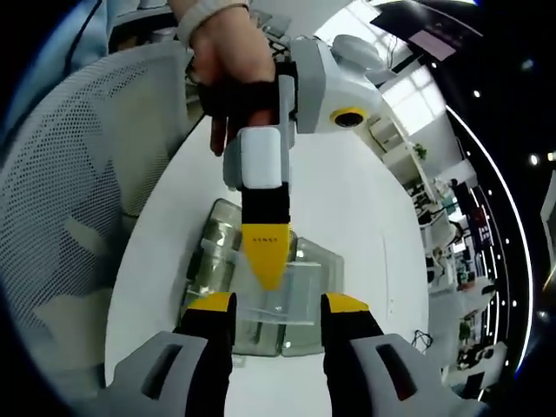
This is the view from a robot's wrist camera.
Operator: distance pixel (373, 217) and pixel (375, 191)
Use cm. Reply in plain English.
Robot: Pixel (375, 191) lies at a distance from pixel (373, 217) of about 15 cm.
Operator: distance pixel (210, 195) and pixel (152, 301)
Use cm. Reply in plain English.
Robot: Pixel (152, 301) lies at a distance from pixel (210, 195) of about 16 cm.
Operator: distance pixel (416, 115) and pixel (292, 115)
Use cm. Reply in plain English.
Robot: Pixel (292, 115) lies at a distance from pixel (416, 115) of about 549 cm.
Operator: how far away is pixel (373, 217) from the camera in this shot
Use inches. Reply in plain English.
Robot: Along the camera's viewing axis, pixel (373, 217) is 20 in out.
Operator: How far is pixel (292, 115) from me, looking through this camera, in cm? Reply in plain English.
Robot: Pixel (292, 115) is at a depth of 13 cm.
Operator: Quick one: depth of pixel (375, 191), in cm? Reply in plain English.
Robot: Pixel (375, 191) is at a depth of 60 cm.
